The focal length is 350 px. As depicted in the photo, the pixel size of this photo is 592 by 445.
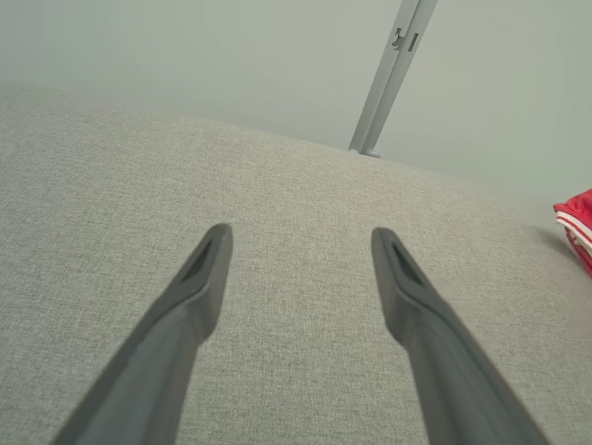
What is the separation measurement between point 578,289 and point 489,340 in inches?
6.15

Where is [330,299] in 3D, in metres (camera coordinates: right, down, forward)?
(0.024, 0.052, 0.235)

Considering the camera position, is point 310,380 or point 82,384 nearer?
point 82,384

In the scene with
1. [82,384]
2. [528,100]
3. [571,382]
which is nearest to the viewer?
[82,384]

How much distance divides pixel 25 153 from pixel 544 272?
47.6 cm

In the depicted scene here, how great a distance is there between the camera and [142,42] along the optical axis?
62.3cm

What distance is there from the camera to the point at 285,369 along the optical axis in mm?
191

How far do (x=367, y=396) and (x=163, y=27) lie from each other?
67.6 centimetres

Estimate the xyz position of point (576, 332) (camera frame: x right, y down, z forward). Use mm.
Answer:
(227, 89, 275)

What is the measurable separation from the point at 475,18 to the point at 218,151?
2.008ft

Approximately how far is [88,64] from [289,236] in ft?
2.021

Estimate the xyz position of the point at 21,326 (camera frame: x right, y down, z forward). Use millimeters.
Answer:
(-140, 53, 171)

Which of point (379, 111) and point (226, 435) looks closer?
point (226, 435)

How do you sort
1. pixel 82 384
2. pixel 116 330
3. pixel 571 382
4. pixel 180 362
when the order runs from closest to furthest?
pixel 180 362
pixel 82 384
pixel 116 330
pixel 571 382

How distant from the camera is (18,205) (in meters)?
0.230

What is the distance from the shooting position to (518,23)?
2.177 ft

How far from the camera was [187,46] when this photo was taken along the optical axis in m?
0.635

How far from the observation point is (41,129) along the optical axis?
0.309 m

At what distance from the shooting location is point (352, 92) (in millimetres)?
712

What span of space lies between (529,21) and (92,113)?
2.602ft

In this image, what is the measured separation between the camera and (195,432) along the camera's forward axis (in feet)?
0.521

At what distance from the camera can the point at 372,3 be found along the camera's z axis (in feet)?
2.028

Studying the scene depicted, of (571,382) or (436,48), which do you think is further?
(436,48)
